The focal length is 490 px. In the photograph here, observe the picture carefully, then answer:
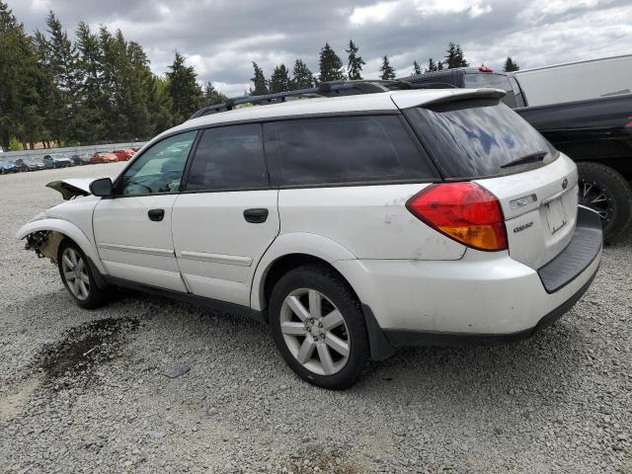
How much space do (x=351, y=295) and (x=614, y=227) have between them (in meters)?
3.58

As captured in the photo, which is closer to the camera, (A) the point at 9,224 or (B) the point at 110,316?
(B) the point at 110,316

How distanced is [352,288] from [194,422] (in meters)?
1.17

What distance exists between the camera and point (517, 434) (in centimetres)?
243

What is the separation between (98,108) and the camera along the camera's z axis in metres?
69.8

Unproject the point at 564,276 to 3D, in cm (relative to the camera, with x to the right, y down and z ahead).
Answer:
(128, 21, 254)

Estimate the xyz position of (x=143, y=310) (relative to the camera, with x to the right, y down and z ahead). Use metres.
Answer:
(-1.59, 0.68, 4.57)

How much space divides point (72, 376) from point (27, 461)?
34.8 inches

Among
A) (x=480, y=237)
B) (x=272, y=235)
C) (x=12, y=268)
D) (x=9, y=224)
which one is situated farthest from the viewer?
(x=9, y=224)

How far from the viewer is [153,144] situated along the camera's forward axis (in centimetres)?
388

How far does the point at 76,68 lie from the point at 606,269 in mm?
78873

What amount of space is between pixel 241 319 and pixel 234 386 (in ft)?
3.51

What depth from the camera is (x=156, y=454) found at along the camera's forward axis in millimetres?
2527

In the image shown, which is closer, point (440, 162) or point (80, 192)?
point (440, 162)

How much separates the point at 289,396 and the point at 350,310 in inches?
27.9

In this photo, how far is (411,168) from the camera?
8.15ft

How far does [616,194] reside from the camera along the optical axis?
15.8 feet

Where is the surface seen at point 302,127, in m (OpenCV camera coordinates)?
(-0.08, -0.65, 2.95)

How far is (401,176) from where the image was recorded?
250 cm

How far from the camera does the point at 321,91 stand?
3.35 meters

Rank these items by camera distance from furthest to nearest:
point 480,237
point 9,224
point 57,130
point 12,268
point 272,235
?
point 57,130 > point 9,224 > point 12,268 > point 272,235 > point 480,237

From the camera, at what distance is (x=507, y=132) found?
287cm

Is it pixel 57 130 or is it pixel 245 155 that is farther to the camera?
pixel 57 130
